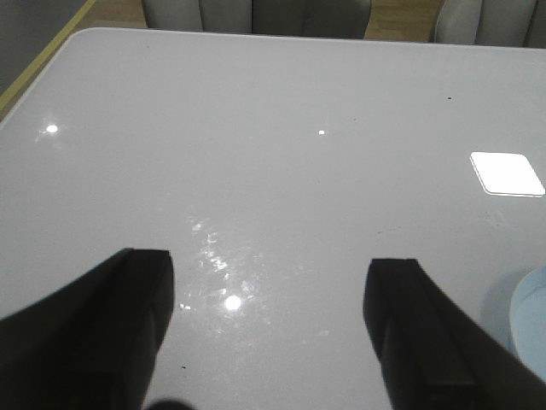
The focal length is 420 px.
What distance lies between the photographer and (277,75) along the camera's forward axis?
0.671 meters

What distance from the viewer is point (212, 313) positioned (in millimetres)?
375

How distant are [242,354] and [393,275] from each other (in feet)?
0.919

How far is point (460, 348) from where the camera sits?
7.8cm

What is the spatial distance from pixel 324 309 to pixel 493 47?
2.061 ft

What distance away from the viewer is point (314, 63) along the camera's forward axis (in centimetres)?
70.3

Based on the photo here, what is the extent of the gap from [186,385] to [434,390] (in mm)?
303

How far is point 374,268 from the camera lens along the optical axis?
10.6cm

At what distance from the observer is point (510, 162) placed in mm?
533

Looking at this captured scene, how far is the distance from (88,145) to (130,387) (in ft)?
1.669

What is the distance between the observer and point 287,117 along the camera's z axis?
1.937 feet

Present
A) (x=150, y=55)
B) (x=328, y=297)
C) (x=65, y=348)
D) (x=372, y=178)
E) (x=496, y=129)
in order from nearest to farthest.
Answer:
(x=65, y=348) → (x=328, y=297) → (x=372, y=178) → (x=496, y=129) → (x=150, y=55)

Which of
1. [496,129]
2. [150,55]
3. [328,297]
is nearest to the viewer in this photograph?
[328,297]

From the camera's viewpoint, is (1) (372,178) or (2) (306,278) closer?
(2) (306,278)

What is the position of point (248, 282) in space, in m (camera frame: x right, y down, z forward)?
(-0.024, 0.091, 0.398)

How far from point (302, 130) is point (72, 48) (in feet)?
1.412

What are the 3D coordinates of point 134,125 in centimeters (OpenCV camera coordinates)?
(-18.8, -8.2, 56.7)

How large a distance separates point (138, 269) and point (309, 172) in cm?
41.8

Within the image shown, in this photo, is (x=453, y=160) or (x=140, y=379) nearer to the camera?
(x=140, y=379)

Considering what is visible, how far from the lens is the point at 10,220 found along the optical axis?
443 millimetres

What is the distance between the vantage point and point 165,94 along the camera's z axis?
62.3 centimetres

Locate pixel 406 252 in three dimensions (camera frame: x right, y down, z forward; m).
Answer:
(0.136, 0.068, 0.429)

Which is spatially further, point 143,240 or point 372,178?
point 372,178
